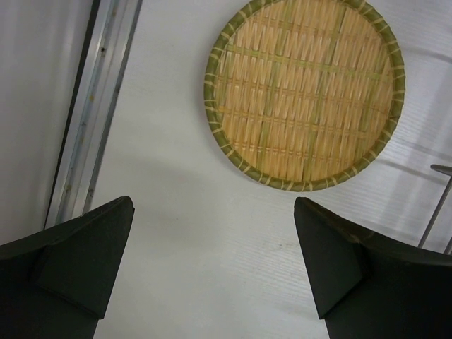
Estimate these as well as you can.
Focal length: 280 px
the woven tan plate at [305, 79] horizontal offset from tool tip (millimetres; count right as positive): +78
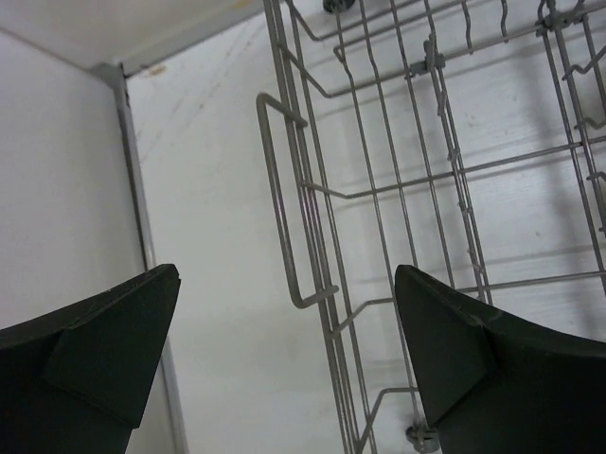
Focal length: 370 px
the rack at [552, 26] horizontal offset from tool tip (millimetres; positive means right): +221
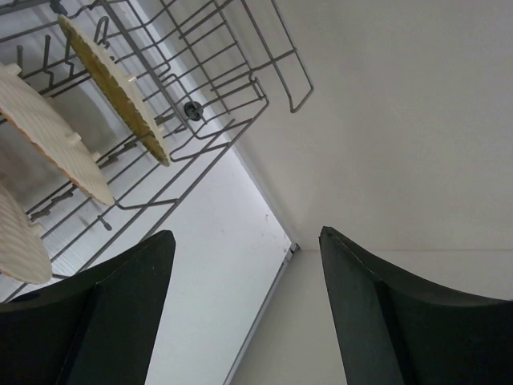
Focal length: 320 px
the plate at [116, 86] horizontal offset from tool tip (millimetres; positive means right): -114
